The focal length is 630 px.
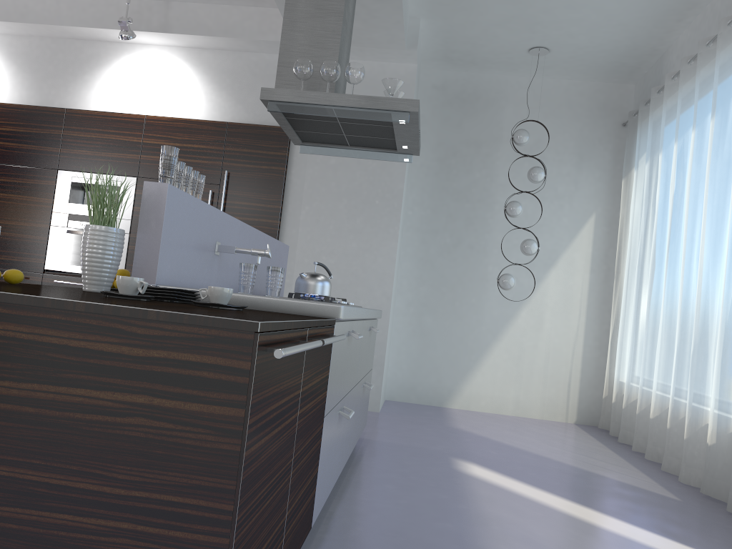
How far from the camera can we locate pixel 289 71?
391 cm

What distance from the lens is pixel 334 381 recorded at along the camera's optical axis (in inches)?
99.1

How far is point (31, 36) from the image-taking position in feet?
20.4

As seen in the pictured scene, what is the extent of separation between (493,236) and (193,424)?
5577 mm

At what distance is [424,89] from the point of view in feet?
22.0

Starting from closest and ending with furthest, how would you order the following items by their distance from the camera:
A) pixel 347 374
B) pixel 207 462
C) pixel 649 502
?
pixel 207 462 < pixel 347 374 < pixel 649 502

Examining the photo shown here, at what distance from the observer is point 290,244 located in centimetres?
585

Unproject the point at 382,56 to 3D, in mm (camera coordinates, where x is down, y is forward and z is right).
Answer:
(-1980, 5766, 153)

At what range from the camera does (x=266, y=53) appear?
599 centimetres

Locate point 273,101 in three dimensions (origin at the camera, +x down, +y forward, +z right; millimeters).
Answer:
(-994, 3634, -531)

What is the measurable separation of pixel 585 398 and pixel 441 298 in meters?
1.75

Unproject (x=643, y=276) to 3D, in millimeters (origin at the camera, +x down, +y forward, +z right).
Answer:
(15, 5406, 2368)

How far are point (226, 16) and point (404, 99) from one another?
9.72ft

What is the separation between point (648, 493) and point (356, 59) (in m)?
4.31

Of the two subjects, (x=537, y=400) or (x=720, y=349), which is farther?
(x=537, y=400)

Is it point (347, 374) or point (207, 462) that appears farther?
point (347, 374)

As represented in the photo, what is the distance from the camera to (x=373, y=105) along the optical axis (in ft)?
11.7

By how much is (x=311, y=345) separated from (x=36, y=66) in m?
5.96

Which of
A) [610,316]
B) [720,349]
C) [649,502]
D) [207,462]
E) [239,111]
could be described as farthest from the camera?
[610,316]

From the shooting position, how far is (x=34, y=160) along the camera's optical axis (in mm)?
6072

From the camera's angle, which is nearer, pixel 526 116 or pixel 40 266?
pixel 40 266

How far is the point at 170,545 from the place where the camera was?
1255 mm

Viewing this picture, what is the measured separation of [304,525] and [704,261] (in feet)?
10.9
